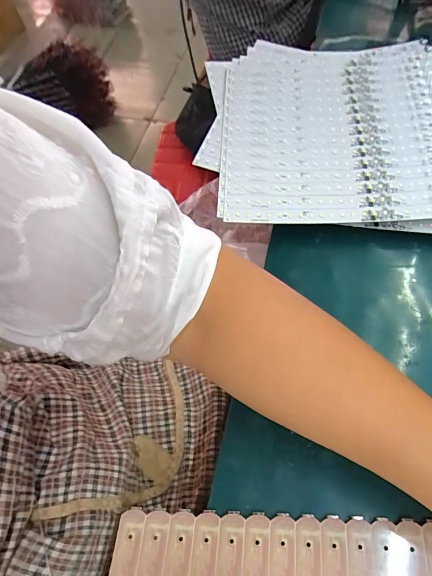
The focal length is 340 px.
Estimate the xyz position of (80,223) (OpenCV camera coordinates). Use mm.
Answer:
(-54, -21, 163)

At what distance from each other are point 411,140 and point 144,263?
36.2 centimetres

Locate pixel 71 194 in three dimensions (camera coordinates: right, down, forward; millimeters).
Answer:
(-56, -32, 164)

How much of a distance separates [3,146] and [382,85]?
45.4cm

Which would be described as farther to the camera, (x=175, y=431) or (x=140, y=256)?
(x=175, y=431)

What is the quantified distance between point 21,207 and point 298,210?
26.0 centimetres

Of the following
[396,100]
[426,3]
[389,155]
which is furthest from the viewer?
[426,3]

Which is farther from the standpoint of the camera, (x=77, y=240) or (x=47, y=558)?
(x=47, y=558)

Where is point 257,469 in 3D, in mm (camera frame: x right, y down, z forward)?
(31, 135, 224)

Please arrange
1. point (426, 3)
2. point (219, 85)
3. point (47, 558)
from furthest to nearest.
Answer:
point (426, 3) → point (219, 85) → point (47, 558)

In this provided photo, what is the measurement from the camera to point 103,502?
25.0 cm

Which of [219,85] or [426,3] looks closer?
[219,85]

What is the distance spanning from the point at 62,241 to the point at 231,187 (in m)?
0.249

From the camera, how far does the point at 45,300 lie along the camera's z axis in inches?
6.62

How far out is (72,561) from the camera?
21.7 cm

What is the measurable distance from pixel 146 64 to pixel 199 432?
2545mm

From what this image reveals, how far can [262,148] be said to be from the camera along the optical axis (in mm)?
412

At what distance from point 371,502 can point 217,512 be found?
10.9 cm

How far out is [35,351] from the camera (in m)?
0.377

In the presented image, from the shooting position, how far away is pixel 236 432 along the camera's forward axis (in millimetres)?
240

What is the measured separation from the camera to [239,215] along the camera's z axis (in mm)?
359

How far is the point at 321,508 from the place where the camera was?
200mm

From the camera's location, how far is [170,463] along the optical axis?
0.318 metres
